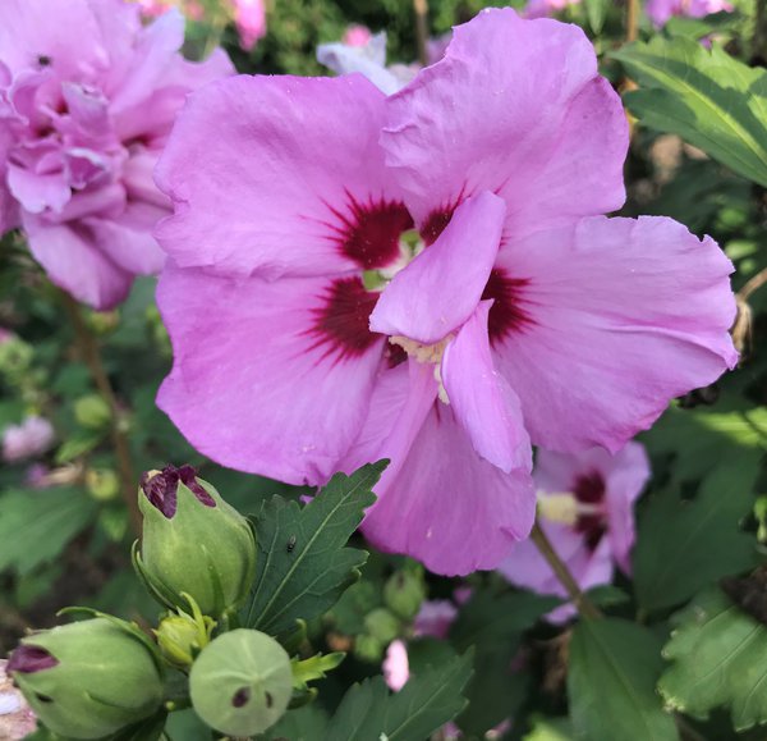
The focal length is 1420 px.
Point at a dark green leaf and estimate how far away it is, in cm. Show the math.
Location: (308, 552)
Edge pixels: (258, 629), (380, 461)
Apparent size = √((380 - 258)² + (629 - 461)²) = 208 px
Real size ≈ 3.2 cm
Depth = focal length · real size / apparent size = 1420 · 3.2 / 208 = 21.8 cm
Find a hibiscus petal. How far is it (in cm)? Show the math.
Location: (281, 178)
Edge pixels: (156, 175), (389, 181)
Apparent size = √((389 - 156)² + (181 - 175)²) = 233 px
Real size ≈ 3.6 cm
Depth = focal length · real size / apparent size = 1420 · 3.6 / 233 = 21.9 cm
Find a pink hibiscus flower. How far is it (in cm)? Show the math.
Location: (433, 296)
Edge pixels: (168, 265), (730, 301)
Apparent size = √((730 - 168)² + (301 - 265)²) = 563 px
Real size ≈ 8.8 cm
Depth = focal length · real size / apparent size = 1420 · 8.8 / 563 = 22.2 cm
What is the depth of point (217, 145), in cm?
21.7
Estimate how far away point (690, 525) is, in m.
0.30
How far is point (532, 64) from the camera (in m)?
0.21
